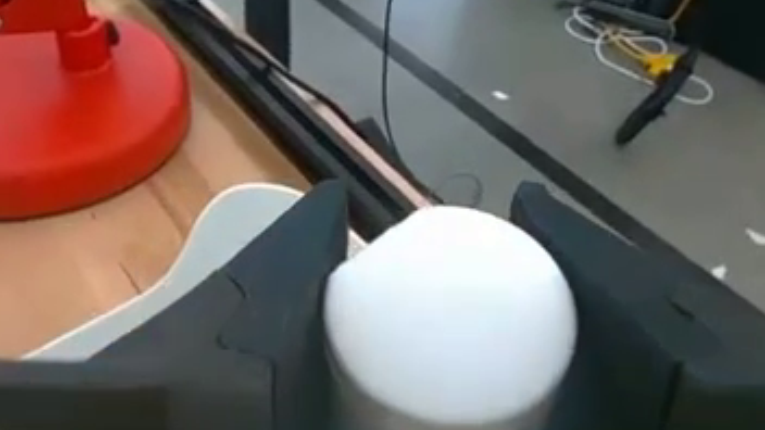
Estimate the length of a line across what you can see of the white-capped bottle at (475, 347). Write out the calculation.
Physical span ≈ 2.7 cm
Endpoints: (334, 372), (576, 330)
Apparent span = √((576 − 334)² + (372 − 330)²) = 246 px
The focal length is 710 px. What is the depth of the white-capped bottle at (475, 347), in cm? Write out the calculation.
Distance from the camera = focal length × physical span / apparent span = 710 × 2.7 / 246 = 7.8 cm
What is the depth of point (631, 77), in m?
2.071
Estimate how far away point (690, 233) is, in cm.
155.7
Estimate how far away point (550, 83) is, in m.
2.021
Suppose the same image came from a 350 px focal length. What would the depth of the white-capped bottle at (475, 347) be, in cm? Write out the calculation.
Distance from the camera = focal length × physical span / apparent span = 350 × 2.7 / 246 = 3.8 cm
